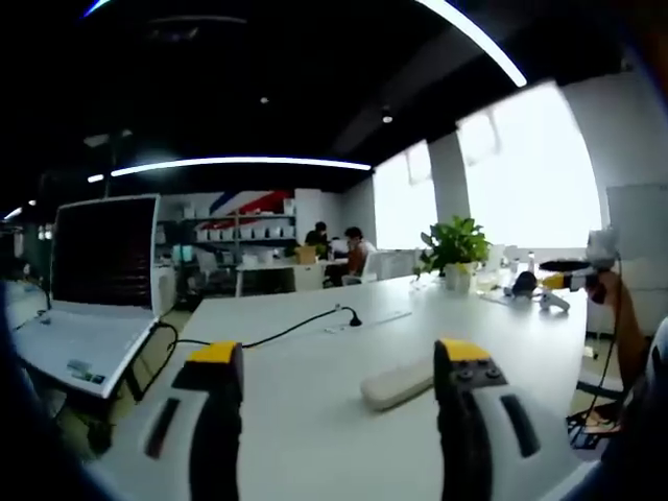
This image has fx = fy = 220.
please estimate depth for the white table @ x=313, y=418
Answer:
~237 mm
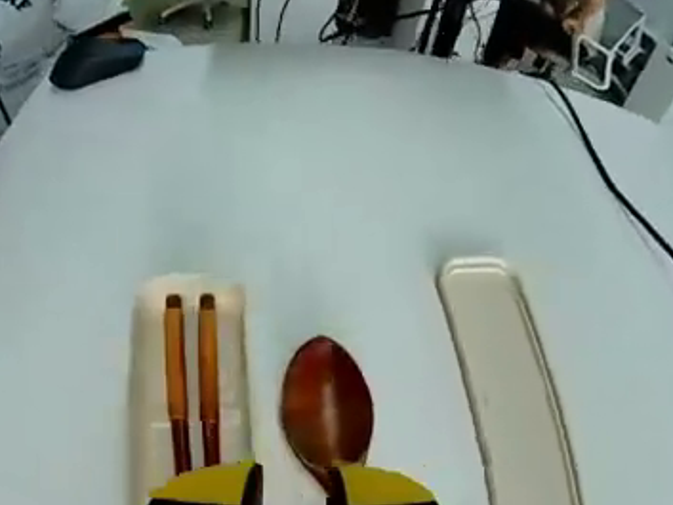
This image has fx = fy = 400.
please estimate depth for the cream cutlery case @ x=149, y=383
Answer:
~160 mm
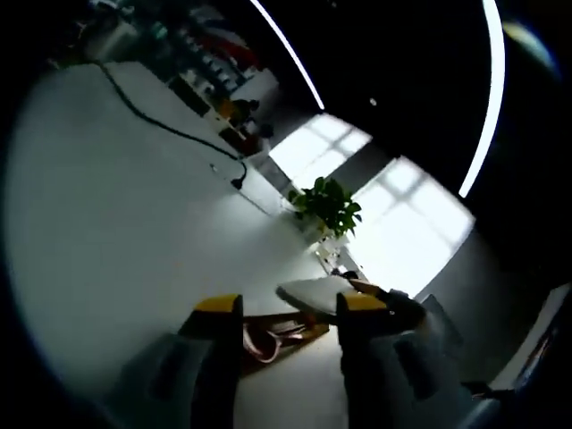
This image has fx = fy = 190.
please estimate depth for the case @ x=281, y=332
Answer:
~186 mm
